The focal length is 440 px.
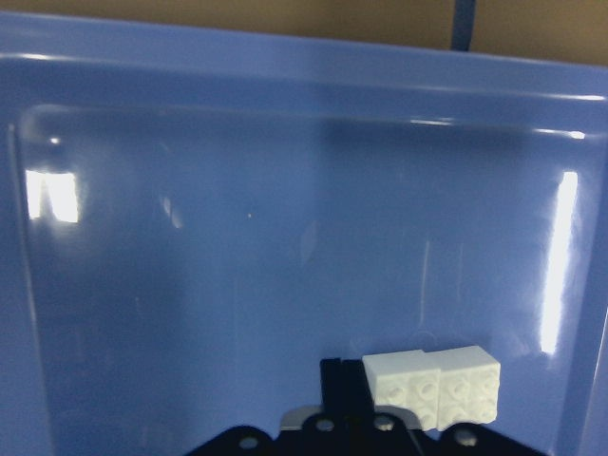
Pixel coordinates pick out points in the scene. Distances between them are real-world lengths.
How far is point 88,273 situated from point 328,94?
0.144 m

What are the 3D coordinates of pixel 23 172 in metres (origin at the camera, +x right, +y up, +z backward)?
(-0.131, 0.025, -0.202)

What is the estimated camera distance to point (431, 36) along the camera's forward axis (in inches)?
8.66

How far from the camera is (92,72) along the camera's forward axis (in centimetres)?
18.1

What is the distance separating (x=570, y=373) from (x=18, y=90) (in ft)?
1.129

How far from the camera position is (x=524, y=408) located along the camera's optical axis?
0.924ft

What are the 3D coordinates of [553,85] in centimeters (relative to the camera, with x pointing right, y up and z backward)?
(11.7, 6.7, -20.8)

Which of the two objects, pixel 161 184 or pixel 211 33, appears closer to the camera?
pixel 211 33

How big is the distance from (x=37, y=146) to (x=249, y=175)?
97mm

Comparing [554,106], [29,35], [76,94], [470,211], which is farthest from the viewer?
[470,211]

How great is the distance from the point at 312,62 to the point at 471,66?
0.241 feet

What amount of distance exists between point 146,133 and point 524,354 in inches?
9.95

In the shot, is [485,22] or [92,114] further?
[485,22]

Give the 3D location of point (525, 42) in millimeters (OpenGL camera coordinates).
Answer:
(114, 97, -229)

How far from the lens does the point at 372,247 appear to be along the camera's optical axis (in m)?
0.239

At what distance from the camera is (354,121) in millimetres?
220

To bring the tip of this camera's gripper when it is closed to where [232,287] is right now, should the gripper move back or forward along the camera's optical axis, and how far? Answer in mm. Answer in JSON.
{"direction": "forward", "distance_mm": 70}

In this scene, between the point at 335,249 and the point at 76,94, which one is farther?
the point at 335,249

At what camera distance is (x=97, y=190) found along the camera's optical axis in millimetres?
209

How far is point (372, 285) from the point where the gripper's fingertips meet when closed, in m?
0.091

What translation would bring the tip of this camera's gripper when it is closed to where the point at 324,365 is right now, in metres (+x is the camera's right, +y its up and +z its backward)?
(-0.006, 0.011, 0.008)

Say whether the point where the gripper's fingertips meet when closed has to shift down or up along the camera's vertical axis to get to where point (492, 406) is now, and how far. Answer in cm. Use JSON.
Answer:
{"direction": "down", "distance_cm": 4.3}

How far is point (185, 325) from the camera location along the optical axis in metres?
0.231

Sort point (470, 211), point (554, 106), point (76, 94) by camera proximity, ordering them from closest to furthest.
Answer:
point (76, 94)
point (554, 106)
point (470, 211)

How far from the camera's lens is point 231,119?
0.212 metres

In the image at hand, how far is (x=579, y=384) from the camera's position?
28.5 centimetres

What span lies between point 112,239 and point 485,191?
0.197 meters
